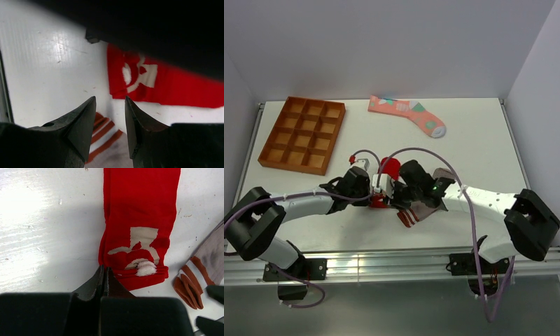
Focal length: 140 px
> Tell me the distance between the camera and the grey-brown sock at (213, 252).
207 millimeters
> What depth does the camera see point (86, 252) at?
150 millimeters
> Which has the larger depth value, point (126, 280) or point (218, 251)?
Point (218, 251)
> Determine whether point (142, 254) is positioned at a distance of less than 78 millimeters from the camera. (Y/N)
N
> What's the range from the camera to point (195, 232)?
196 millimeters
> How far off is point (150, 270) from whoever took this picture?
154 millimeters
